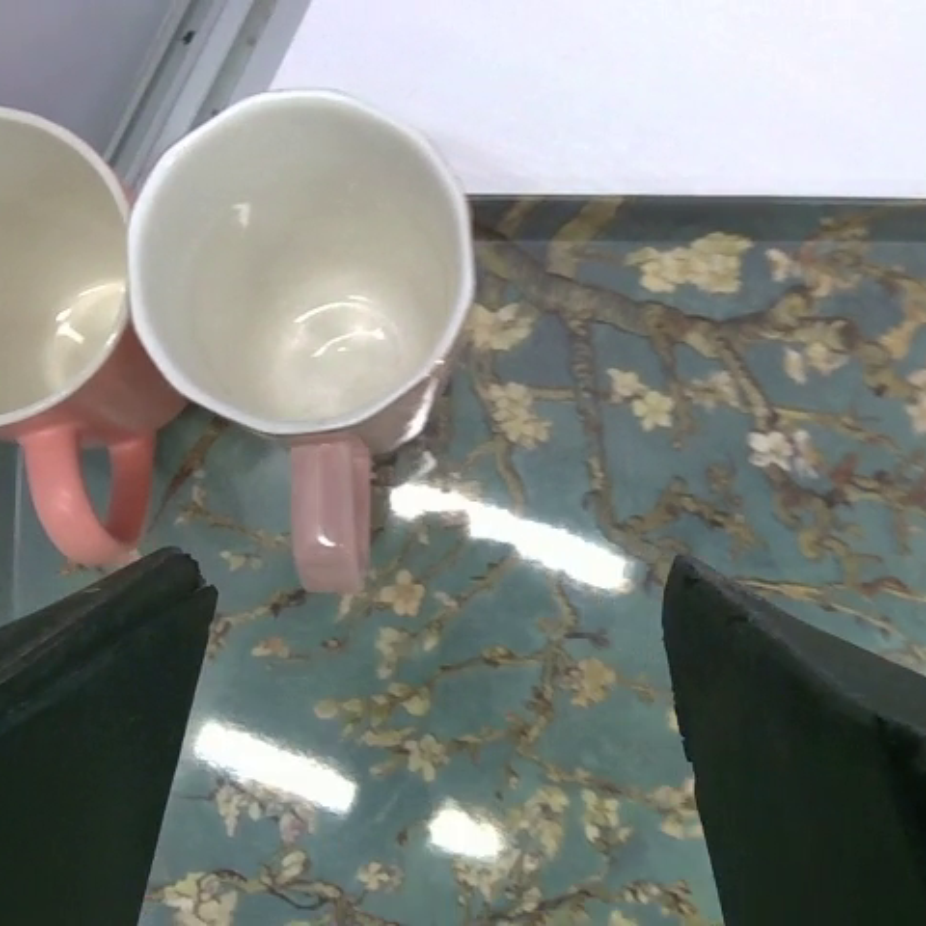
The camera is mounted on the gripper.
Query: In an unaltered print of this photo, which half, right or left, should you tell a friend to check for the cream mug at x=299, y=259?
Result: left
Query: If someone wants to set a spoon beside the cream mug at x=299, y=259 on the same side as the gripper, which side, right or left, in the camera's view should they use?
Result: right
